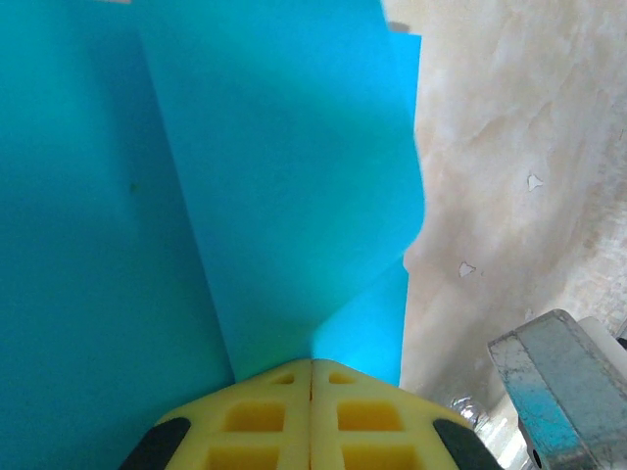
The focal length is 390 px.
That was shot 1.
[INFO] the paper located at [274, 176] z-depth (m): 0.074
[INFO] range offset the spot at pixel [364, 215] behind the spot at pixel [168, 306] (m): 0.026
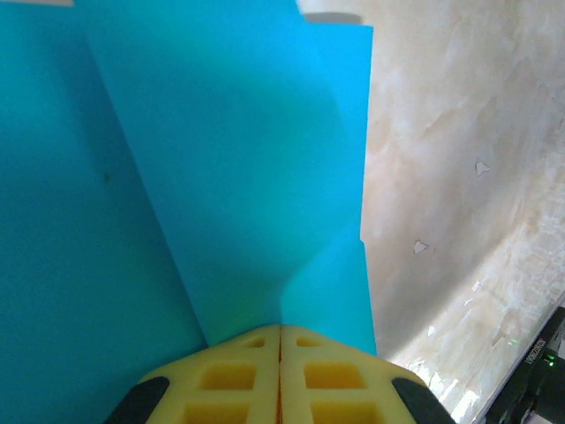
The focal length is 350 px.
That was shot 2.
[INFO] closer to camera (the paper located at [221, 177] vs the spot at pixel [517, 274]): paper located at [221, 177]
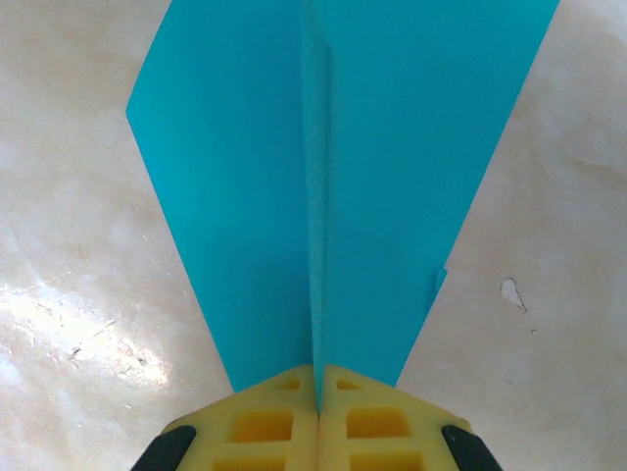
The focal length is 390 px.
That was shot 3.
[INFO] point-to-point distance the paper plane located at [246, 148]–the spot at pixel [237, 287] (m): 0.038
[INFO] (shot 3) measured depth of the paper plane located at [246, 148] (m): 0.104
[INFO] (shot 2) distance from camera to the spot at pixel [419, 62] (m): 0.104
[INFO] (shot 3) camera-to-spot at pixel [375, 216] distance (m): 0.108
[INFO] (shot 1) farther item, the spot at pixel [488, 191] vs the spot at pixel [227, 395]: spot at pixel [488, 191]
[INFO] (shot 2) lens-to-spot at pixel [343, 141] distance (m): 0.090
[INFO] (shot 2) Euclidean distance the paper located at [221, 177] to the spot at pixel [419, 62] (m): 0.075
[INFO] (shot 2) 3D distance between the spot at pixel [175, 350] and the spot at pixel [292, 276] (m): 0.034
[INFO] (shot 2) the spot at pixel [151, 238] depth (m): 0.064
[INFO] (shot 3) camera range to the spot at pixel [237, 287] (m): 0.105
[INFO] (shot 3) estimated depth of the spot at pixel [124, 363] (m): 0.102
